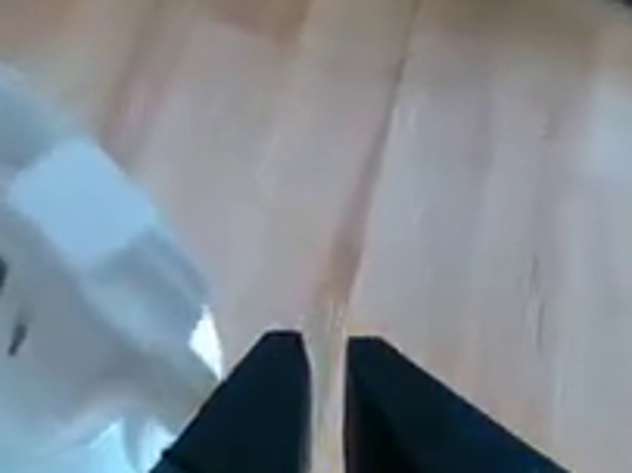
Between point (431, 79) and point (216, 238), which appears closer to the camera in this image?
point (216, 238)

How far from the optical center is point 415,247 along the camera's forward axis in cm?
37.9

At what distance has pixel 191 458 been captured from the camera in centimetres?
7.5

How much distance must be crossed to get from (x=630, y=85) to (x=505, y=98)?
68mm

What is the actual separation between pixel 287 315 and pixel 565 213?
0.436ft

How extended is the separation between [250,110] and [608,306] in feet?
0.518

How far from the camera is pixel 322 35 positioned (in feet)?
1.354

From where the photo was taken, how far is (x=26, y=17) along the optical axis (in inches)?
14.52

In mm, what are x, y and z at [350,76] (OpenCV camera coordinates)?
(13, -65, 407)

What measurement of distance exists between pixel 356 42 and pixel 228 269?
124 millimetres

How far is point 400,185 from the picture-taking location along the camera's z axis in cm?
39.0

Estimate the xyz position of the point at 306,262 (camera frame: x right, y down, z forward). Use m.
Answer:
(-0.004, 0.009, 0.360)

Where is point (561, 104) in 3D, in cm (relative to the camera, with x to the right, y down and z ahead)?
(10.5, -5.7, 44.0)

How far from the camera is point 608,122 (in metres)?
0.445

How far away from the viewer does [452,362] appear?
361 mm

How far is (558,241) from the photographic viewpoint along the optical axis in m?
0.404

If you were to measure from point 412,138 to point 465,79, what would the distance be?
0.145 ft

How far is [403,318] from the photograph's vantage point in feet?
1.189

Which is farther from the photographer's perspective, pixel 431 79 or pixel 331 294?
pixel 431 79

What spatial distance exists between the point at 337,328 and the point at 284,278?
25mm
